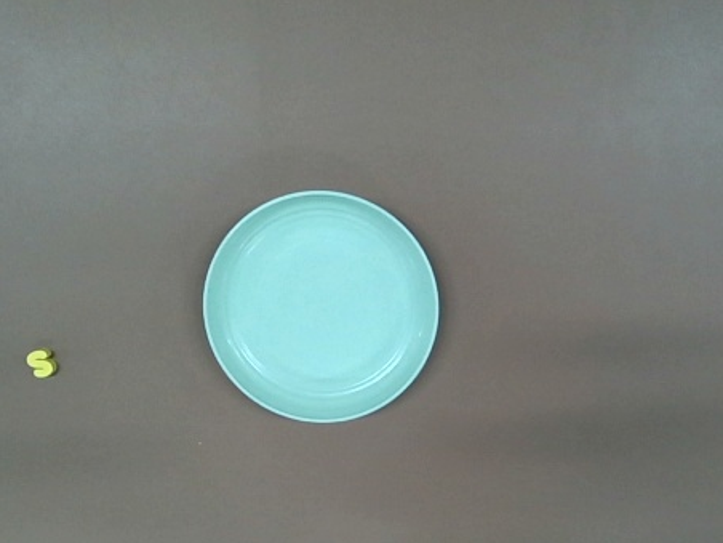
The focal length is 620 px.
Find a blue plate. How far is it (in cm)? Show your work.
Pixel: (322, 289)
Opposite edges: (238, 223), (403, 389)
Size in the image = √((403 - 238)² + (389 - 223)²) = 234 px
True size ≈ 19.8 cm
Distance = focal length × true size / size in the image = 620 × 19.8 / 234 = 52.5 cm
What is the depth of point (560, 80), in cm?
50.3
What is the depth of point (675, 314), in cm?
55.7
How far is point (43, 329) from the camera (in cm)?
54.9
